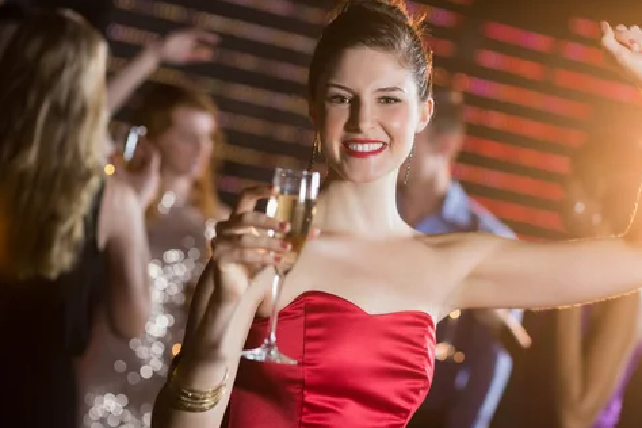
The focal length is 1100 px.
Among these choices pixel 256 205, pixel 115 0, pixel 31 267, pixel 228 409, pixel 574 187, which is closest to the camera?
pixel 256 205

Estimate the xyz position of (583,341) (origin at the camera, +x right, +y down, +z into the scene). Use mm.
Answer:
(785, 383, 3301)

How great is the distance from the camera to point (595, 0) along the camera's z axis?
5.27m

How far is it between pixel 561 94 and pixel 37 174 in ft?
11.1

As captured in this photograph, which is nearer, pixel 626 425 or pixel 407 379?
pixel 407 379

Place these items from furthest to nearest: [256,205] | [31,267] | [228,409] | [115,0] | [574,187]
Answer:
[115,0]
[574,187]
[31,267]
[228,409]
[256,205]

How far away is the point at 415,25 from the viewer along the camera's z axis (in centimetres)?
219

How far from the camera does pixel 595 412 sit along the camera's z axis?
3247 millimetres

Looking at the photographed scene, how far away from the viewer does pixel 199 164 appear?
12.8 ft

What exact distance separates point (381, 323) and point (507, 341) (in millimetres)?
1672

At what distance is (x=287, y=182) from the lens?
65.0 inches

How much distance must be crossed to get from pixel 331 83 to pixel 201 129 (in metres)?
1.92

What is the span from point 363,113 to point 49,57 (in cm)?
99

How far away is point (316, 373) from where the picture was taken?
6.32 ft

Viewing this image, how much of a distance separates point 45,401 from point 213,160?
5.90ft

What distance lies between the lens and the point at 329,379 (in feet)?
6.34

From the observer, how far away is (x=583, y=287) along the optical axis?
6.72 ft

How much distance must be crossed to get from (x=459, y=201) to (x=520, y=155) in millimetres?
1446

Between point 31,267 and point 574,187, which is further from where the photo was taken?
point 574,187

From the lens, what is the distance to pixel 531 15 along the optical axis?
531 centimetres

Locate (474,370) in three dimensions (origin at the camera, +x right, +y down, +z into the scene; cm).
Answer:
(52, 53, 375)

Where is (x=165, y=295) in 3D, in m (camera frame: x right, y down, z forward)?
(-0.48, 0.25, 3.42)

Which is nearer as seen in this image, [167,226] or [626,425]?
[167,226]
